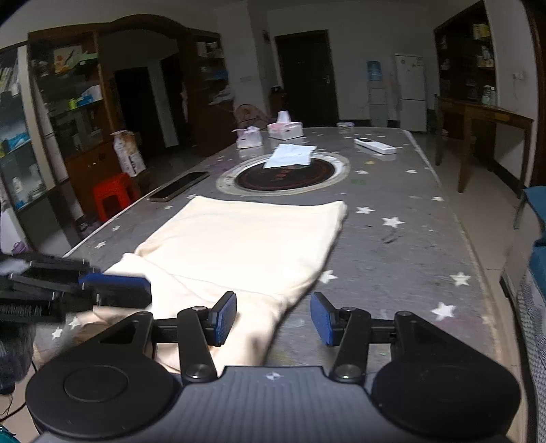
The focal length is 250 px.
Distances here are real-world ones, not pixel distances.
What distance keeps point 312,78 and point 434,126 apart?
7.911ft

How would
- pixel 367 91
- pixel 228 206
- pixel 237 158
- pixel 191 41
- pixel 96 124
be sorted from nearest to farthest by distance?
pixel 228 206 → pixel 237 158 → pixel 96 124 → pixel 191 41 → pixel 367 91

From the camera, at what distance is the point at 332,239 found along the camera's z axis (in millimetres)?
298

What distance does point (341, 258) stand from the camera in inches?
11.05

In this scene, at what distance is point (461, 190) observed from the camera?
1.71 meters

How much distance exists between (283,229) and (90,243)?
0.40 m

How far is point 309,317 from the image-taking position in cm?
21.8

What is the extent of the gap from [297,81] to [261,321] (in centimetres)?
496.4

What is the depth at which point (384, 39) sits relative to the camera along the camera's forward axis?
3140mm

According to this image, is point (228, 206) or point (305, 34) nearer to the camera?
point (228, 206)

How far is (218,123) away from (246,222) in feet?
12.73

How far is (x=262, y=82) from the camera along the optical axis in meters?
3.69

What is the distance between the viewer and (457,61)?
7.878 feet

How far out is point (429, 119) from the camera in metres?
3.45

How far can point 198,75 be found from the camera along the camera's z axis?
3.10 metres

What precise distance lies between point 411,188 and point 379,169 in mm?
112

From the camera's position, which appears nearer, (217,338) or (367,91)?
(217,338)

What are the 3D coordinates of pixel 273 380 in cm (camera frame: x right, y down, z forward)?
(0.0, 3.4, 5.2)

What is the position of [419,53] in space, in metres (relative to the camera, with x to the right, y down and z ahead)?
(2.588, -3.216, 3.020)

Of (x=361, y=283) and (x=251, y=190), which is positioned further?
(x=251, y=190)

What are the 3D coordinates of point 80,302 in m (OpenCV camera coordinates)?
(-0.120, 0.042, 0.121)

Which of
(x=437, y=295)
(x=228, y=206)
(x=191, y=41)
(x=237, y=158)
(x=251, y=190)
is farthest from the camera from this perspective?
(x=191, y=41)

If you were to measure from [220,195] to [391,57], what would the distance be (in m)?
4.71
